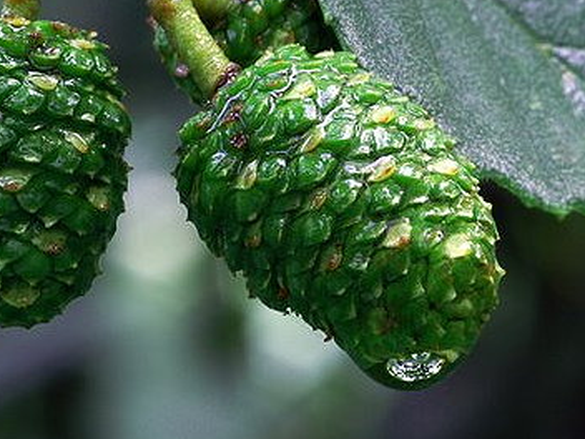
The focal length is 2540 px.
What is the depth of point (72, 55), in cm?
13.4
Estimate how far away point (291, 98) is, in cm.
12.8
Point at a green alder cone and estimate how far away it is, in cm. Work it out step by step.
Position in the image: (344, 212)
Endpoints: (225, 88), (471, 345)
Span in the image = sqrt((471 - 225)^2 + (345 - 88)^2) = 356 px
Physical span ≈ 1.8 cm
Distance = focal length * physical span / span in the image = 2540 * 1.8 / 356 = 12.8 cm
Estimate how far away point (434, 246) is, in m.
0.13
